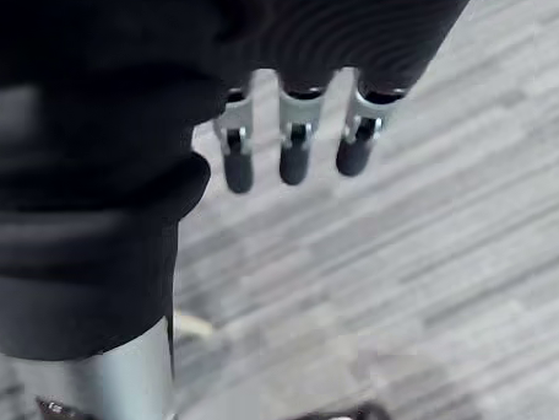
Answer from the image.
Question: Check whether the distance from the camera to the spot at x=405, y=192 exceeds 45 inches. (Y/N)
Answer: N.

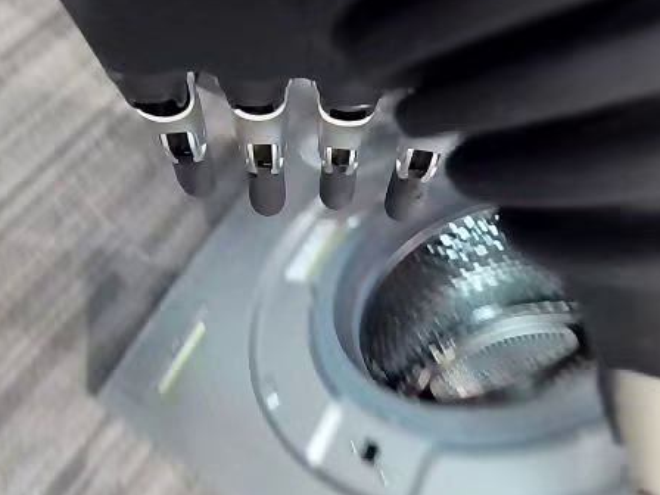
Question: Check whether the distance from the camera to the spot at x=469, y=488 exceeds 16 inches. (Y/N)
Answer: N.

